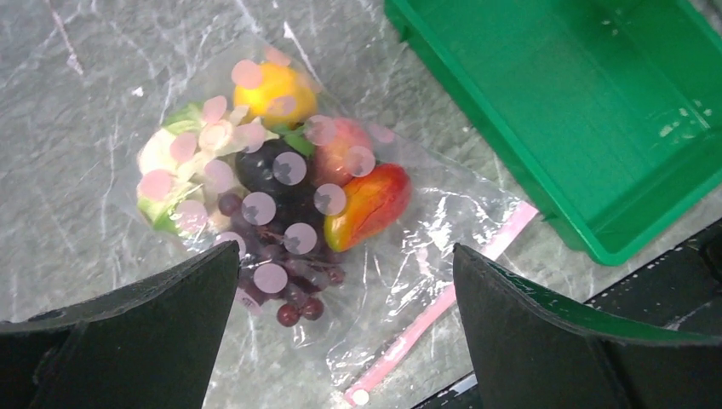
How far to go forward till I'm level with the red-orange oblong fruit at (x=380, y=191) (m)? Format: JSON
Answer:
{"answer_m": 0.133}
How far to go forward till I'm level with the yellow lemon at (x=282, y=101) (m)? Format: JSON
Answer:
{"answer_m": 0.180}
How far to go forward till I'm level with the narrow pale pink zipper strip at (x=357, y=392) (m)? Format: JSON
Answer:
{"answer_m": 0.007}
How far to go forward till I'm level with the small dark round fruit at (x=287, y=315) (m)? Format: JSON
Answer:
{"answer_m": 0.044}
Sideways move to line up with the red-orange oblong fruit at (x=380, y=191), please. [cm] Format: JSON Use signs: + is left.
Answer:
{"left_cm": -2.2}
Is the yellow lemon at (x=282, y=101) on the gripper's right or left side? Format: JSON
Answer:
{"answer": "left"}
